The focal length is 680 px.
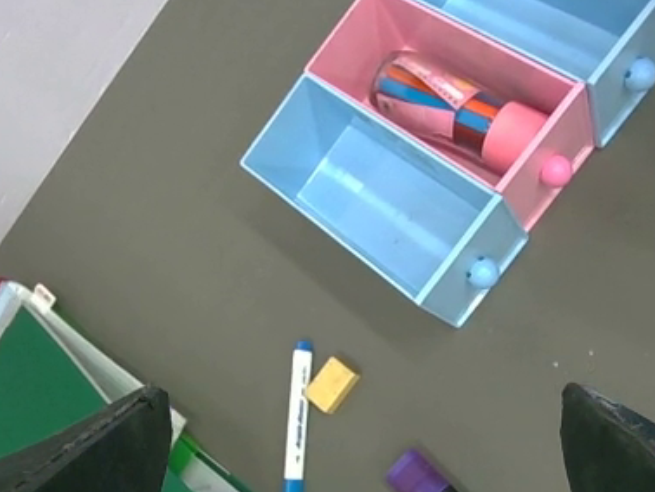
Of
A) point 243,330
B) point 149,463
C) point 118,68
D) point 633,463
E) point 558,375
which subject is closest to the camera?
point 633,463

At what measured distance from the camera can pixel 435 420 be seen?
0.415 metres

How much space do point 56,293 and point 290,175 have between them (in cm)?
24.6

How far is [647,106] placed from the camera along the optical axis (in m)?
0.427

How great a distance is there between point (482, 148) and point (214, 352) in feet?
0.792

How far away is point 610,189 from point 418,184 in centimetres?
12.5

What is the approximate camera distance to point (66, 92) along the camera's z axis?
627 mm

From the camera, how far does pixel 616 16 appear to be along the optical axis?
1.416ft

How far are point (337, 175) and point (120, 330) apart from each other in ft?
0.706

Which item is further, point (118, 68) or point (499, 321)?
point (118, 68)

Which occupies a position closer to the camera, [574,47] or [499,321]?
[499,321]

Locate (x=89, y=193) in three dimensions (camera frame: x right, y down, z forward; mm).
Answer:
(-210, -45, 615)

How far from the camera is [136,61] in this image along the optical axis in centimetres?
64.4

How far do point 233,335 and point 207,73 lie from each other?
0.237 metres

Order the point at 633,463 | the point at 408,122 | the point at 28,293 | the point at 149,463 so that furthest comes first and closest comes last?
1. the point at 28,293
2. the point at 408,122
3. the point at 149,463
4. the point at 633,463

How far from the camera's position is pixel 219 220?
54.1cm

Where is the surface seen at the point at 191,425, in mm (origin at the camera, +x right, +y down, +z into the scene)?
(-99, 132, 490)

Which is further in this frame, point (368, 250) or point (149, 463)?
point (368, 250)

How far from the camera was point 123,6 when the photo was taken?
62.8 centimetres

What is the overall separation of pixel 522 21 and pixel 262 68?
211 millimetres

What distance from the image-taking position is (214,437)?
1.569ft

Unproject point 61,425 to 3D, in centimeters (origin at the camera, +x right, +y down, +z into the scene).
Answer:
(-19.2, 13.0, 48.5)

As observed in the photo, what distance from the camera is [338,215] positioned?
0.492 meters
